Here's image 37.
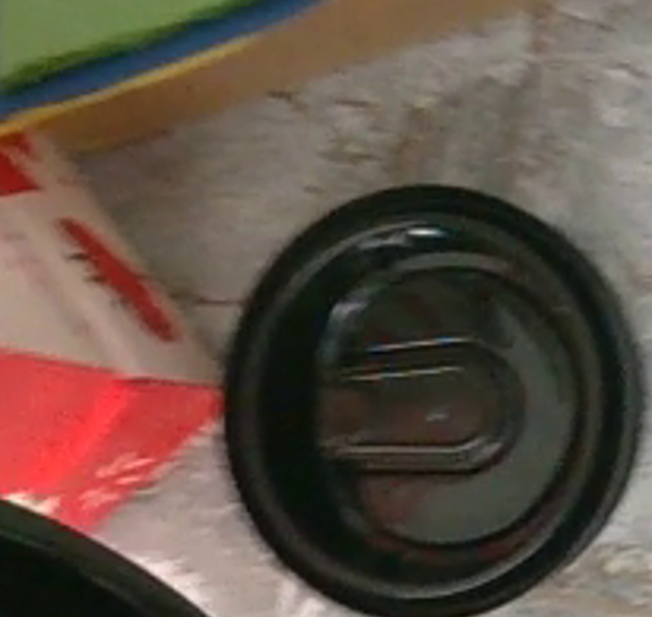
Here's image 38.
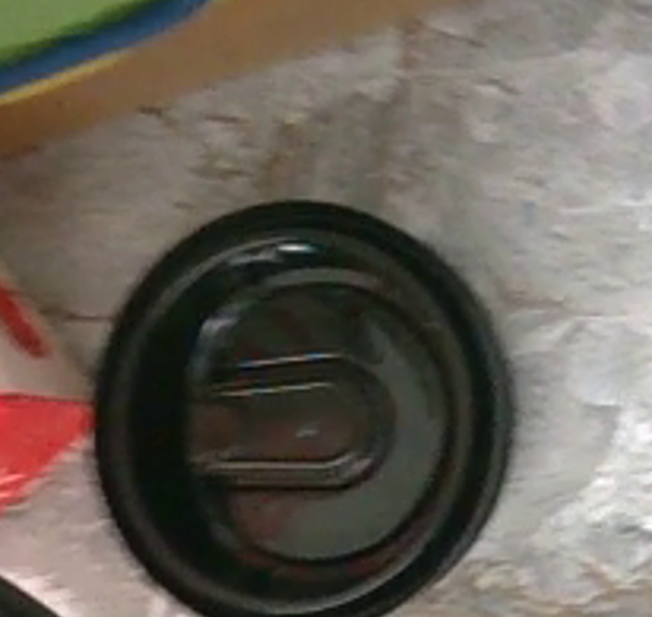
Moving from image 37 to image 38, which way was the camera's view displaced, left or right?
right
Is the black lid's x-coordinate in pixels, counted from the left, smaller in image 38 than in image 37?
yes
